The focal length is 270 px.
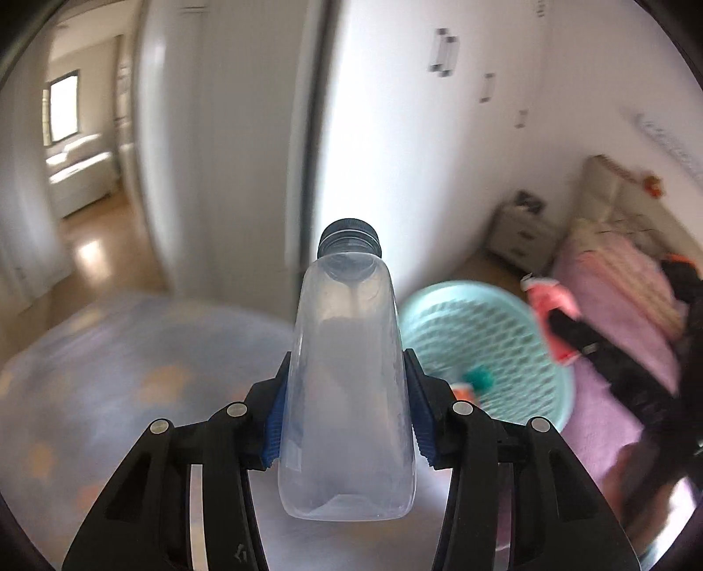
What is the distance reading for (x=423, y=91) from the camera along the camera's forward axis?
473 millimetres

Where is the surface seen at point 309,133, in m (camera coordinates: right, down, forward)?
(-0.066, -0.245, 0.369)

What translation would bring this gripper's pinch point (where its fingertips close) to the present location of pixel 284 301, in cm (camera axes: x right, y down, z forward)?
(-16.0, -0.6, 50.2)

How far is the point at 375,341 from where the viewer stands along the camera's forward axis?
0.104m

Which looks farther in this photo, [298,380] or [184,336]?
[184,336]

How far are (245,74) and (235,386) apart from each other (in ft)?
1.892

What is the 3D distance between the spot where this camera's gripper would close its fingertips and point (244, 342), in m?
0.148

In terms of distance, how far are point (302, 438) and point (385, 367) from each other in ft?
0.129

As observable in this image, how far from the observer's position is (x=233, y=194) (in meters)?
0.616

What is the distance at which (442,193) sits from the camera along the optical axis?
865mm

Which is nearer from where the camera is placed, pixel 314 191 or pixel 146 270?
pixel 314 191

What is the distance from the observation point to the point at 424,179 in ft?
2.325

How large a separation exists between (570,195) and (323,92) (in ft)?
6.944

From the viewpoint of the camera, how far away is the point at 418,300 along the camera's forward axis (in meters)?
0.349

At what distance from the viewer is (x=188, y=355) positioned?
214 mm

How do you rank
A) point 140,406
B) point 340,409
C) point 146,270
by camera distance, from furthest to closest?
point 146,270 → point 140,406 → point 340,409

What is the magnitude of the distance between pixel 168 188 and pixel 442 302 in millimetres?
850

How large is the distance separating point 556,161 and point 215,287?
2376 millimetres

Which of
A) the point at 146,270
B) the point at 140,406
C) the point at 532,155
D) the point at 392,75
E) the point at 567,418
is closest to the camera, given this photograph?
the point at 140,406

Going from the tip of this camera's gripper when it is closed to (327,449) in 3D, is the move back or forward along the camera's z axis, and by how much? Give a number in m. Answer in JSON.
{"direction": "back", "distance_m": 0.054}

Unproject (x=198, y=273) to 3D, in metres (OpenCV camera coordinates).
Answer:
(-0.613, -0.064, 0.959)

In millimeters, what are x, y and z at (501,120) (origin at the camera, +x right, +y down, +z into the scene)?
(722, -815, 964)

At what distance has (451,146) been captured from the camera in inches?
28.55

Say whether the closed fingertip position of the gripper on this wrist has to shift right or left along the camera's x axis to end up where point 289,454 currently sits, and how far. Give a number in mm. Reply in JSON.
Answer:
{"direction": "left", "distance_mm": 21}

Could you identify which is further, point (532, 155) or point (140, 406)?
point (532, 155)

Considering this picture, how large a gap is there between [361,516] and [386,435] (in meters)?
0.032

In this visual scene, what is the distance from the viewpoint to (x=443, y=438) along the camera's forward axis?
2.69 inches
